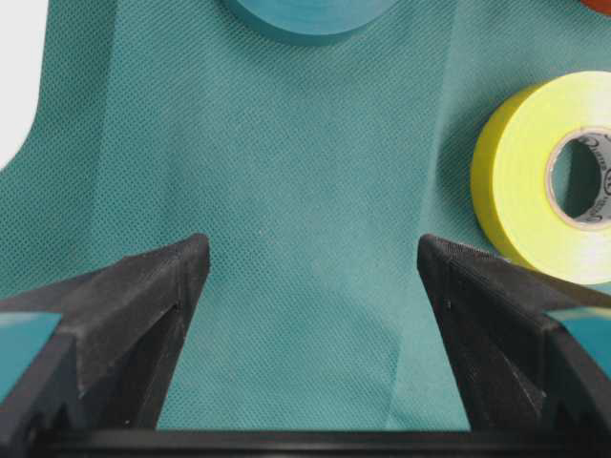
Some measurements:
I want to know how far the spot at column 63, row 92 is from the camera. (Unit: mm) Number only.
201
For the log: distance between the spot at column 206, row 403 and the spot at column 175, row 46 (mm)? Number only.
124
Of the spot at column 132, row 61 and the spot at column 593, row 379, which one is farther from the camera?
spot at column 132, row 61
